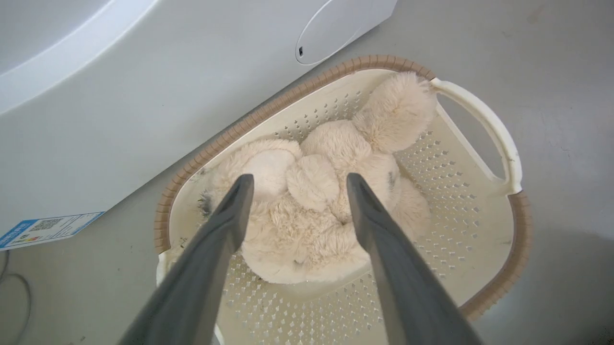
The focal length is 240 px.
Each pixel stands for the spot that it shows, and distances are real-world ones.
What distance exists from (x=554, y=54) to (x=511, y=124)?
0.466ft

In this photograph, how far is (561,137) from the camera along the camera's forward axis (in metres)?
0.325

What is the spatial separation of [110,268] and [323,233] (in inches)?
15.21

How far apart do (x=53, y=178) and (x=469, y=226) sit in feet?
1.391

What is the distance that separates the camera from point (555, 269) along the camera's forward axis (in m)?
0.302

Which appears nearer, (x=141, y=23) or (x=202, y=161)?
(x=141, y=23)

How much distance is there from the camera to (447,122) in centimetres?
21.1

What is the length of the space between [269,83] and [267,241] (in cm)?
19.8

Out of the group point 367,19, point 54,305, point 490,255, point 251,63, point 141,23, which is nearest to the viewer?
point 141,23

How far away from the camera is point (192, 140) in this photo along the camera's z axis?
0.321 metres

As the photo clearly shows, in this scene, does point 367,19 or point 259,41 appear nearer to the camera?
point 259,41

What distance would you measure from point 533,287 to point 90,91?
0.542 metres

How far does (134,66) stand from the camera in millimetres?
172

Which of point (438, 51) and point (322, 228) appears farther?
point (438, 51)

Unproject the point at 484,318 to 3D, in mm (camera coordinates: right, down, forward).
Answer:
(247, 210, 306)

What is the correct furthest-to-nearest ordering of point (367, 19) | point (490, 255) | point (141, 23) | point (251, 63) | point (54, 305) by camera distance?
point (54, 305)
point (367, 19)
point (251, 63)
point (490, 255)
point (141, 23)

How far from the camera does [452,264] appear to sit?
0.749ft

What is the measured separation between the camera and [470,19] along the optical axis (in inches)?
14.19

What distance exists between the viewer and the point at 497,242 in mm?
196

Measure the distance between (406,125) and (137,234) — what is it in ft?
1.403

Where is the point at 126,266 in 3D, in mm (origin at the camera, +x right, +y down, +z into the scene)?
(-290, 164, 374)

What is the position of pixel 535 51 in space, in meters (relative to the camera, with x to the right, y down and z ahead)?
(0.363, -0.182, 0.344)

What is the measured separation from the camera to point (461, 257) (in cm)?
22.4
